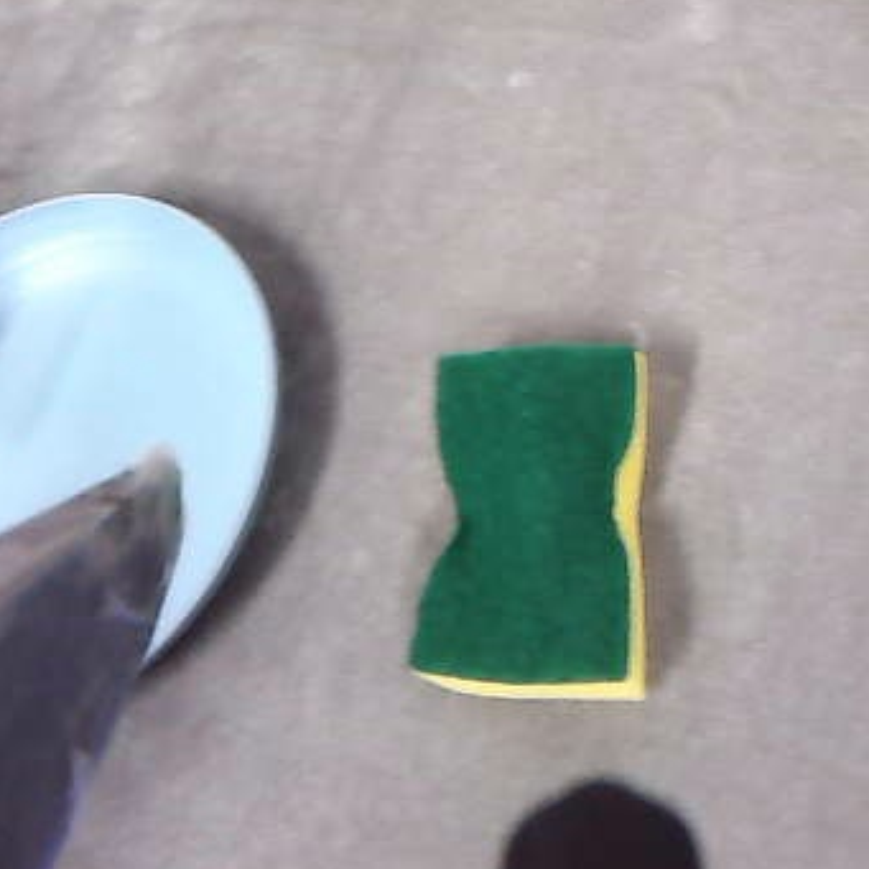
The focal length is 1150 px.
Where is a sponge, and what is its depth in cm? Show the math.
Pixel: (531, 600)
Endpoints: (528, 347), (528, 696)
Span in pixels = 696 - 347 = 349 px
Physical span ≈ 10.2 cm
Distance from the camera = focal length × physical span / span in pixels = 1150 × 10.2 / 349 = 33.6 cm
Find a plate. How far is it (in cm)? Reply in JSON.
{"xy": [90, 332], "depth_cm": 44.4}
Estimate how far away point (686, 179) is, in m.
0.407
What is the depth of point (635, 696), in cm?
32.6
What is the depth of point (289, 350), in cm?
42.2
